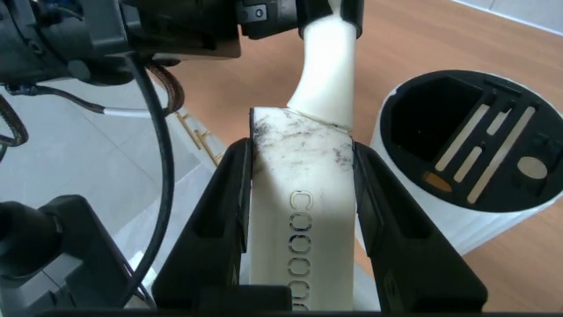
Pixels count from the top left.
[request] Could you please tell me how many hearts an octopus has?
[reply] Three hearts
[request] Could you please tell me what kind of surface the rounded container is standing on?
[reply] A brown, wood-like surface
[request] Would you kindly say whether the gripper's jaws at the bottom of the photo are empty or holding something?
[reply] They are holding a pale object between them.
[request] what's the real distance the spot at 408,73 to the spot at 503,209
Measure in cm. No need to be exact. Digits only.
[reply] 42
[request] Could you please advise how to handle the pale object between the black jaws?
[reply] Keep a steady, gentle grip on both of its sides so that it doesn't slip or get damaged.
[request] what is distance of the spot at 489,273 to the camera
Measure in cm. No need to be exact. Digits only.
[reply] 36
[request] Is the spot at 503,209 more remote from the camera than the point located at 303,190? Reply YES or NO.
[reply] YES.
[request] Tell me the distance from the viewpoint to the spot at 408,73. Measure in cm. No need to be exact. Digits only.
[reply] 56
